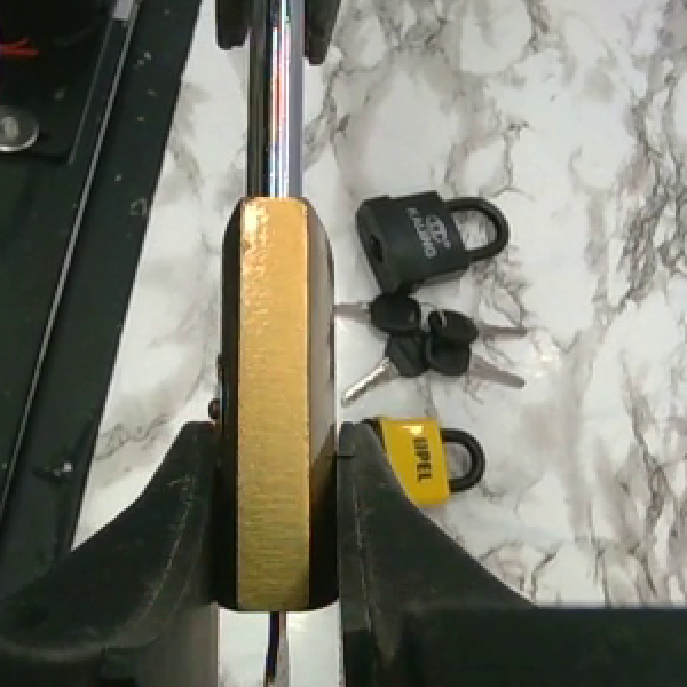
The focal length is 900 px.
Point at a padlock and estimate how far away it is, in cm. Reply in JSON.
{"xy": [413, 243], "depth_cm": 50.2}
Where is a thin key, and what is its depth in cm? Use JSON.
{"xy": [401, 360], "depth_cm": 49.9}
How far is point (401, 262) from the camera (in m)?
0.50
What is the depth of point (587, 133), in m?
0.59
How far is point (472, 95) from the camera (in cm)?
58.7
